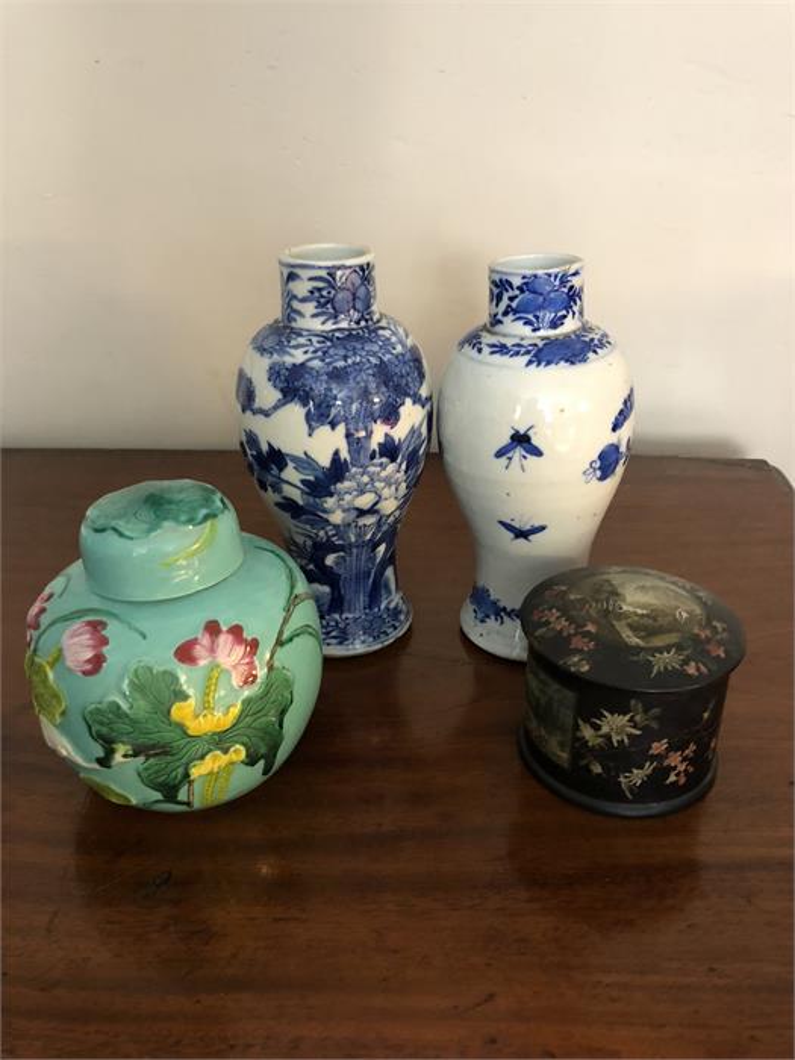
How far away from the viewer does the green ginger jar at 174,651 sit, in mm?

591mm

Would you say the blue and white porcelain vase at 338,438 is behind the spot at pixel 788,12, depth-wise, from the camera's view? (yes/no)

no

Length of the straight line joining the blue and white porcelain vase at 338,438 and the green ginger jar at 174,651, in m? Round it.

0.16m

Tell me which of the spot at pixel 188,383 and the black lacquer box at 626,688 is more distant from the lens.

the spot at pixel 188,383

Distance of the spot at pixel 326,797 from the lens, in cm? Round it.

65cm

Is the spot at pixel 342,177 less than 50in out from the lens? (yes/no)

yes

